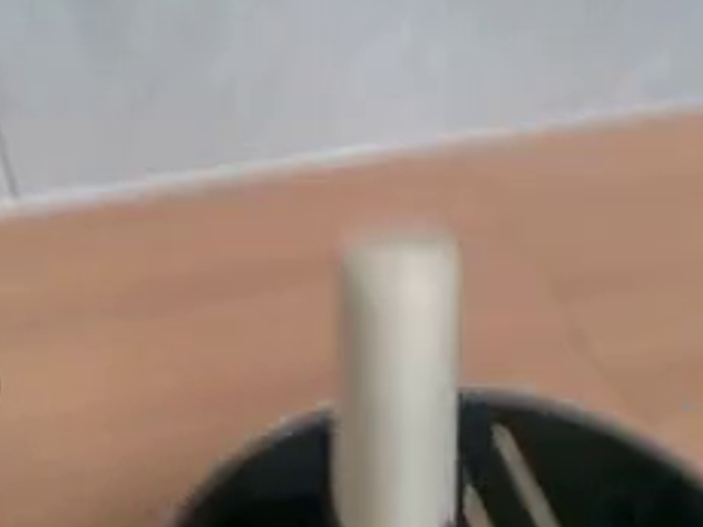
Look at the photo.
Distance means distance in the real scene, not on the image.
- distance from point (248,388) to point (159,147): 23.5 centimetres
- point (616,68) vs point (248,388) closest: Point (248,388)
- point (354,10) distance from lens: 67.8 centimetres
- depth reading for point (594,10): 73.6 centimetres
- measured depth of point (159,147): 69.3 centimetres
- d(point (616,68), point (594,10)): 5.6 centimetres
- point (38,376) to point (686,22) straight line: 53.4 centimetres
